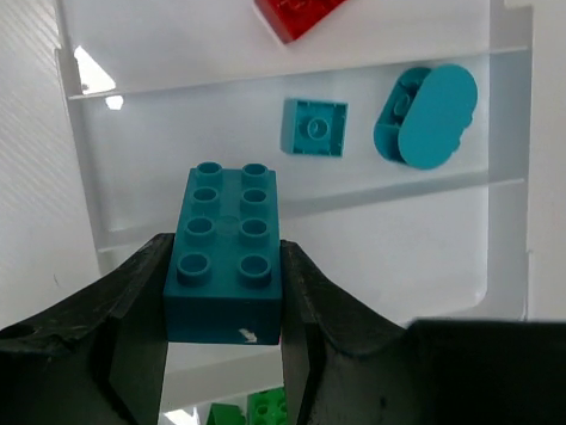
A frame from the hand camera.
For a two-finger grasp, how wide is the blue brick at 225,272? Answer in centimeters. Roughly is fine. 3 cm
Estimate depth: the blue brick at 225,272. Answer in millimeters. 124 mm
